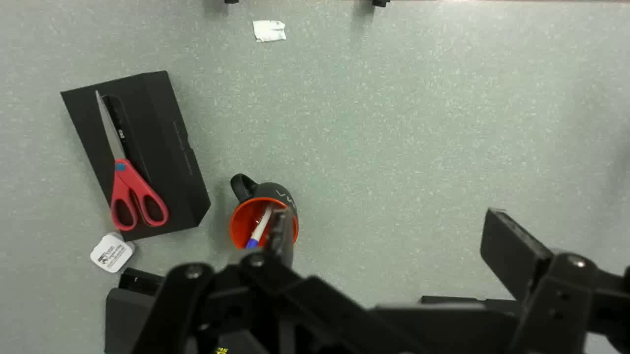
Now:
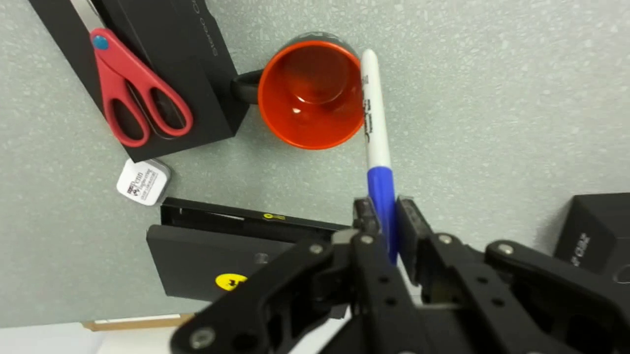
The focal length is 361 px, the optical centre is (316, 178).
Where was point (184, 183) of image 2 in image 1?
[144, 258]
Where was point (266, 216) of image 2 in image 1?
hidden
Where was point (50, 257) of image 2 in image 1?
[8, 309]
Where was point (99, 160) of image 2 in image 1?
[82, 233]
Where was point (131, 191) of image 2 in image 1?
[101, 259]
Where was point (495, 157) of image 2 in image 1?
[369, 263]
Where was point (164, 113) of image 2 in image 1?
[150, 211]
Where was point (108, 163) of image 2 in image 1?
[88, 236]
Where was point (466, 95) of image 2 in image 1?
[349, 220]
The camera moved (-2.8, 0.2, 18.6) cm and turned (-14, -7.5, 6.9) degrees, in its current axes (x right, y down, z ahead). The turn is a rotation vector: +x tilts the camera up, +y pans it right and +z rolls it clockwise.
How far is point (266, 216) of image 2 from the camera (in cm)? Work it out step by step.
Match in image 1: hidden, so can't triangulate
Depth by eye ≈ 44.2 cm
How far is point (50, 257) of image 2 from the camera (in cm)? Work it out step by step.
Match in image 1: (8, 309)
Lens distortion: small
Corrected for the turn = (8, 309) rotated by (14, 7.5, -6.9) degrees = (107, 236)
Parallax in x = 107 − 50 = 57 px
Pixels from centre = 107 − 316 = -209 px
Depth = (focal length × move right − pixels from centre × move ahead) ÷ parallax = (361 × (-2.8) − (-209) × 18.6) ÷ 57 = (-1010.8 − (-3887.4)) ÷ 57 = 2876.6 ÷ 57 = 50.5 cm
